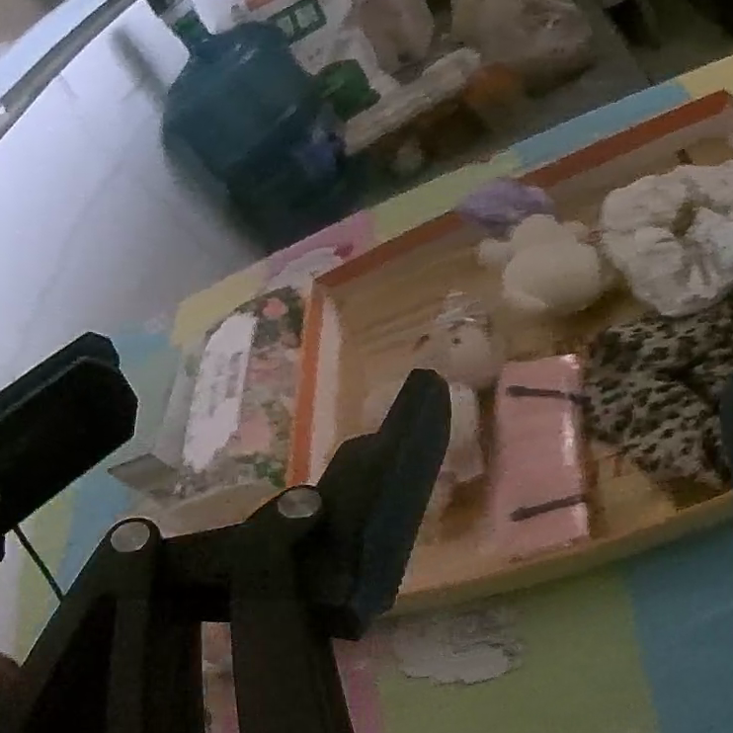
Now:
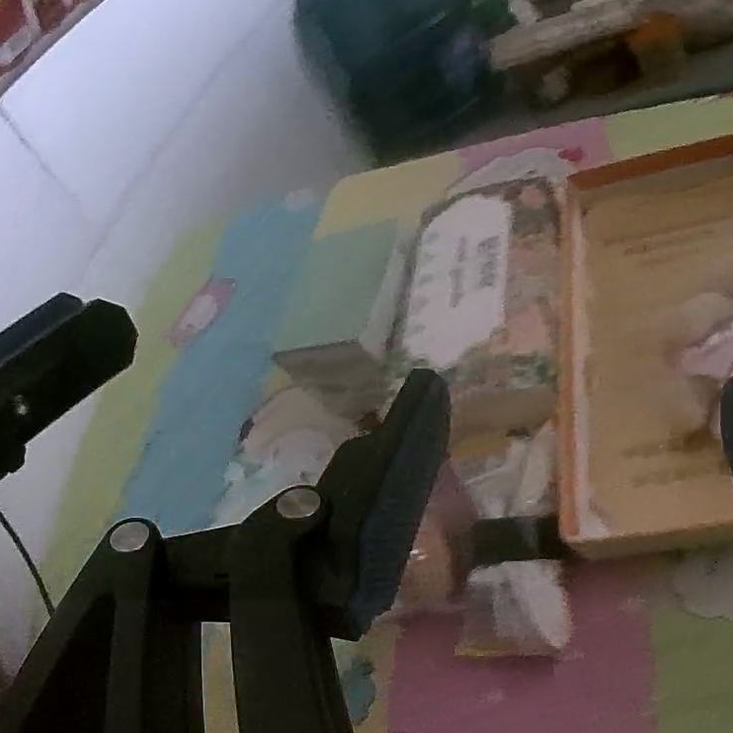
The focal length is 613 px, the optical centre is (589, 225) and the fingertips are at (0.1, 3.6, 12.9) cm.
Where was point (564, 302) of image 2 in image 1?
[299, 400]
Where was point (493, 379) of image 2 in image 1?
[228, 478]
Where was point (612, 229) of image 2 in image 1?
[361, 320]
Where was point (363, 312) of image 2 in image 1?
[157, 429]
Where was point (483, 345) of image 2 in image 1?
[223, 449]
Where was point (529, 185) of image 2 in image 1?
[273, 297]
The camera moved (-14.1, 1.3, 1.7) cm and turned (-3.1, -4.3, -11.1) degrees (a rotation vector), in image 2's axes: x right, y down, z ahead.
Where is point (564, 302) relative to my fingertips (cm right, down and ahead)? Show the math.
Same point in image 1: (299, 400)
Lens distortion: too large to triangulate
Depth by eye: about 30.3 cm
Right of the camera = (x - centre x) * depth / focal length = (564 - 589) * 30.3 / 613 = -1.2 cm
Down from the camera = (y - centre y) * depth / focal length = (302 - 225) * 30.3 / 613 = 3.8 cm
Offset = (right, down, depth) - fingertips = (-1.2, 3.8, 30.3) - (0.1, 3.6, 12.9) = (-1.3, 0.2, 17.4) cm
If I closed now, would that point be between the fingertips? no
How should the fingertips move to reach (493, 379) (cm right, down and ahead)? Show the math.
Same point in image 1: (228, 478)
Lens distortion: too large to triangulate
Depth by eye: about 25.3 cm
Right of the camera: about -4.1 cm
Down from the camera: about 6.6 cm
Offset = (right, down, depth) - fingertips = (-4.1, 6.6, 25.3) - (0.1, 3.6, 12.9) = (-4.2, 3.0, 12.4) cm
If I closed now, would that point be between the fingertips? no
